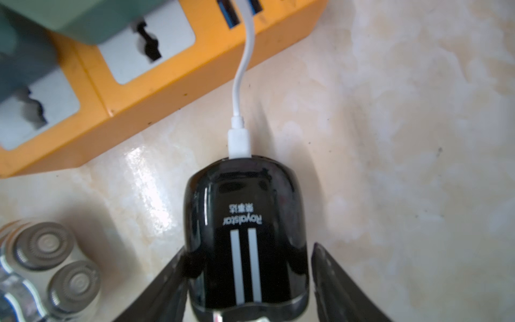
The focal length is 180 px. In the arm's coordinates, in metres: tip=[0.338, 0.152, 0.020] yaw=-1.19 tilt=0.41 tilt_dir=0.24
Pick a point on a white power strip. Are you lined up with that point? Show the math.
White power strip: at (169, 27)
Spot straight below the gripper: (251, 244)
Offset right in the picture ≈ -0.034 m
Offset up in the picture ≈ 0.096 m
Picture right, in the arm's axes = (cos(yaw), sin(yaw)) = (cos(-1.19), sin(-1.19)) = (0.372, -0.928)
Picture up, in the arm's axes = (-sin(yaw), cos(yaw)) = (0.928, 0.372)
Move = offset right × picture right + offset up × picture up = -0.034 × (0.372, -0.928) + 0.096 × (0.928, 0.372) = (0.076, 0.067) m
Target = tip + move = (0.338, 0.152) + (0.076, 0.067) = (0.414, 0.219) m
Length of the move = √(0.076² + 0.067²) = 0.101 m
Lined up (within 0.02 m)? 0.101 ≥ 0.02, so no
